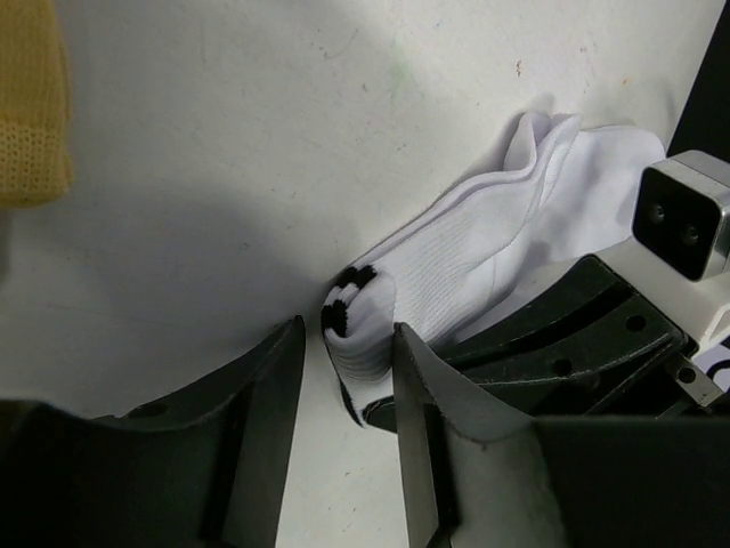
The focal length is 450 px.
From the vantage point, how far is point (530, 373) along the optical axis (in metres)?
0.178

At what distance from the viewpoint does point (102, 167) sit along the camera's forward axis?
0.091m

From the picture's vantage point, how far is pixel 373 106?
131 millimetres

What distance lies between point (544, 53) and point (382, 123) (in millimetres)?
87

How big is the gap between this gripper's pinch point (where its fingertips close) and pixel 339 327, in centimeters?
0.4

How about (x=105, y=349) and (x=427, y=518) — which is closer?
(x=427, y=518)

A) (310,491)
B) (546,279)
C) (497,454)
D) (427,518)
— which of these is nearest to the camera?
(497,454)

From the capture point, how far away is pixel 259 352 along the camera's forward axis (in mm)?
111

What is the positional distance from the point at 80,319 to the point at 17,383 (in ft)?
0.063

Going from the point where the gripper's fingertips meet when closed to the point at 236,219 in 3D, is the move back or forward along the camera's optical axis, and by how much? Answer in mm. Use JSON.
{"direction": "back", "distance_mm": 31}

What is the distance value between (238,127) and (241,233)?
0.028 meters

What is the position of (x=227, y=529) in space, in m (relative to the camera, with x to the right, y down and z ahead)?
(-0.023, 0.043, 0.076)

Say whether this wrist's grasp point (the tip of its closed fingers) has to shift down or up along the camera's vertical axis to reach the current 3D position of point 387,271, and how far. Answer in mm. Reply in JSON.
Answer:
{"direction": "up", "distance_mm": 20}

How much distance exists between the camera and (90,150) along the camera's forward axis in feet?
0.290

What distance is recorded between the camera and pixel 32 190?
2.83 inches

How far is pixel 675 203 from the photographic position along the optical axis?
0.182 meters

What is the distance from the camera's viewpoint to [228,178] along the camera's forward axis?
111mm

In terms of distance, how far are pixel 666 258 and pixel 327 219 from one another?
0.155 m

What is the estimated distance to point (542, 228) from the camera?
251 millimetres

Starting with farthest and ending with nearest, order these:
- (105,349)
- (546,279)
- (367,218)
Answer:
(546,279), (367,218), (105,349)

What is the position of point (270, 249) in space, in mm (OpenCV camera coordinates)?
(-27, -8, 130)

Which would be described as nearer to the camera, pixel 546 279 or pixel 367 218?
pixel 367 218

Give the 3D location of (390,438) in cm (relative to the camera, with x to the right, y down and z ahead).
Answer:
(1.5, 8.8, 24.3)

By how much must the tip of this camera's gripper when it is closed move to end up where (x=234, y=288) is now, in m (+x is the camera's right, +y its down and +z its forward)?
(-0.031, -0.014, -0.022)

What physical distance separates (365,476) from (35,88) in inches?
9.05

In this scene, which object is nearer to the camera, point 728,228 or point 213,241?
point 213,241

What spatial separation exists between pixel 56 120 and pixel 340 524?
0.813ft
